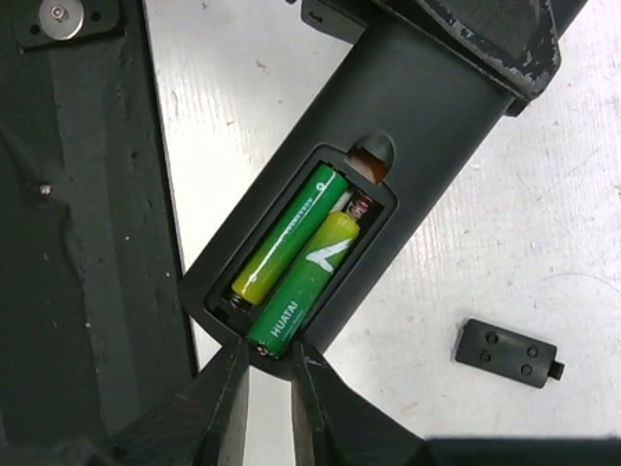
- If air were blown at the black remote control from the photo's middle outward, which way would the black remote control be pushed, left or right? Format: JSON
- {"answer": "right"}
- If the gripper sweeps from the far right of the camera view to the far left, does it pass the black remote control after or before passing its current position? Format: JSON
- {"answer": "before"}
